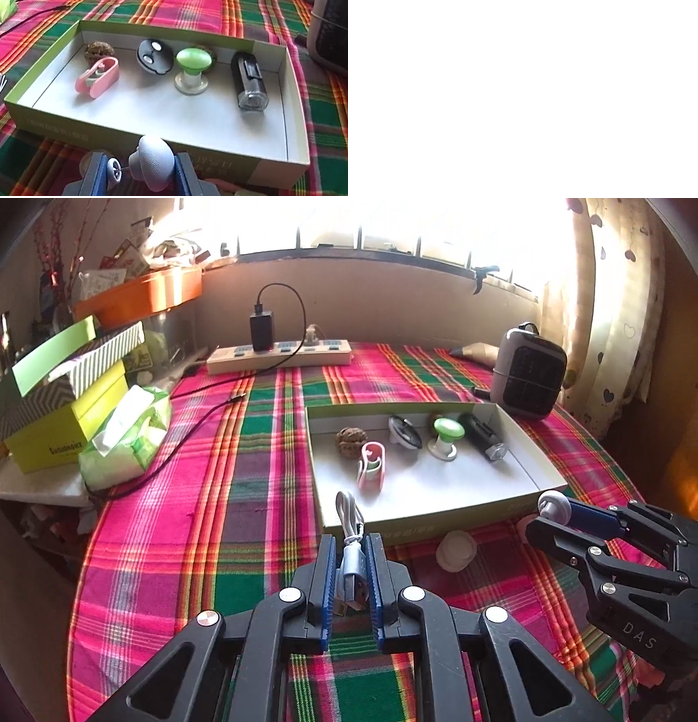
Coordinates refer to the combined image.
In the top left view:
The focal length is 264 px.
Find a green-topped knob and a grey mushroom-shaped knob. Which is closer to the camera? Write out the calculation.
Green-topped knob: at (193, 64), depth ≈ 23.2 cm
Grey mushroom-shaped knob: at (153, 161), depth ≈ 10.6 cm
Compare the depths: 10.6 < 23.2
Answer: grey mushroom-shaped knob
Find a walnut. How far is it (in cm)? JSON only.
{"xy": [98, 51], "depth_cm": 26.8}
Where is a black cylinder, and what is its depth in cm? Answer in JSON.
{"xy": [248, 81], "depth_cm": 22.7}
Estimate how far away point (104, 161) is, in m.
0.112
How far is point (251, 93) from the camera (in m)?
0.214
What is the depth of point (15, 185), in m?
0.185
